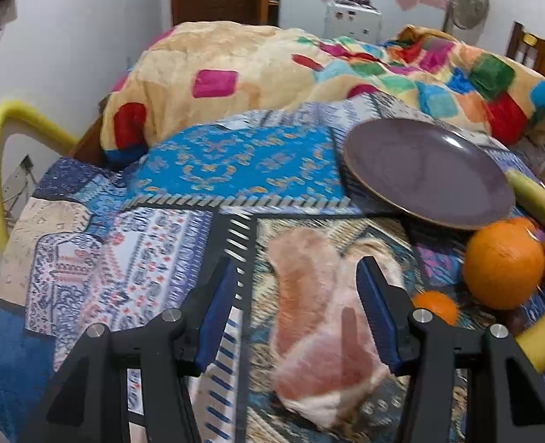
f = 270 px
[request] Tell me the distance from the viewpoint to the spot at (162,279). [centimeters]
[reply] From the lens, the spot at (162,279) is about 17.8 cm away.
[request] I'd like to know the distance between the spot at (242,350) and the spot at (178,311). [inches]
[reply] Taking depth into account, the spot at (242,350) and the spot at (178,311) are 3.3 in apart.
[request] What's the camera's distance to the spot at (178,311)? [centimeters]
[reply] From where the picture was taken, the spot at (178,311) is about 7.7 cm away.
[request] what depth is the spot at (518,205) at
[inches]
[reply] The distance between the lens and the spot at (518,205) is 8.6 in.
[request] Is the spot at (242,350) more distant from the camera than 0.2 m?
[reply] no
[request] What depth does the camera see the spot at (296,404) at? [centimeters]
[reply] Relative to the camera, the spot at (296,404) sits at a depth of 10.1 cm.
